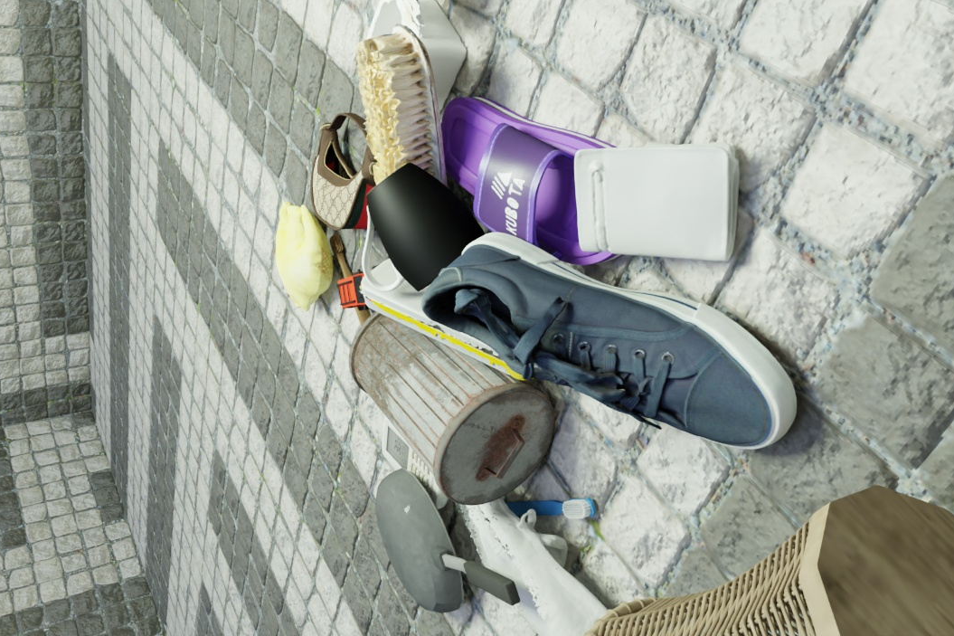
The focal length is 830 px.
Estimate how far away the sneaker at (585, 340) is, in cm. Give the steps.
Edges: (427, 285), (796, 416)
Real size across the line of sight ≈ 29.0 cm
Size in the image = √((796 − 427)² + (416 − 285)²) = 392 px
Depth = focal length × real size ÷ size in the image = 830 × 29.0 ÷ 392 = 61.4 cm
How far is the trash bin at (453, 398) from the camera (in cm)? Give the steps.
Edges: (350, 358), (549, 452)
Real size across the line of sight ≈ 21.9 cm
Size in the image = √((549 − 350)² + (452 − 358)²) = 220 px
Depth = focal length × real size ÷ size in the image = 830 × 21.9 ÷ 220 = 82.6 cm
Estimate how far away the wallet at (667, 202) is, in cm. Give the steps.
Edges: (576, 202), (737, 202)
Real size across the line of sight ≈ 11.8 cm
Size in the image = 737 − 576 = 161 px
Depth = focal length × real size ÷ size in the image = 830 × 11.8 ÷ 161 = 60.8 cm
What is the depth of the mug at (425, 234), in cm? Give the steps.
Edges: (379, 182), (452, 261)
Real size across the line of sight ≈ 10.1 cm
Size in the image = √((452 − 379)² + (261 − 182)²) = 108 px
Depth = focal length × real size ÷ size in the image = 830 × 10.1 ÷ 108 = 77.6 cm
